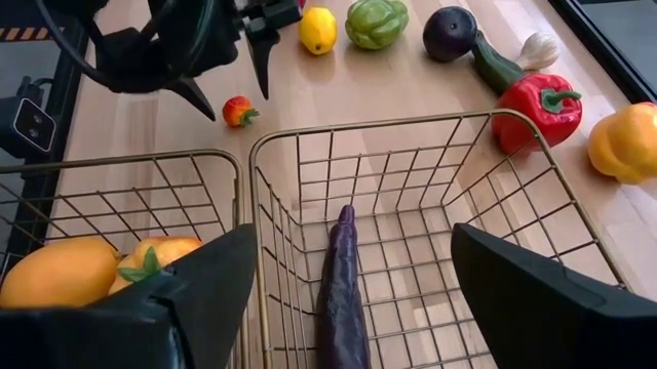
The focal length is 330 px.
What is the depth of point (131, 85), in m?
0.260
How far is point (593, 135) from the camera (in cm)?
37.8
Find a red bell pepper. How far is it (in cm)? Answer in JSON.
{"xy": [541, 96], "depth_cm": 33.8}
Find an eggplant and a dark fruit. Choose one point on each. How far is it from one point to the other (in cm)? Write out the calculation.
Eggplant: at (343, 347), depth: about 24.8 cm
Dark fruit: at (450, 27), depth: about 42.6 cm
Gap across the image: about 36.0 cm
Depth gap = 42.6 - 24.8 = 17.8 cm
Straight-line distance = sqrt(gap across the image^2 + depth gap^2) = sqrt(36.0^2 + 17.8^2) = 40.2 cm
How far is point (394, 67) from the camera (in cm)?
45.4
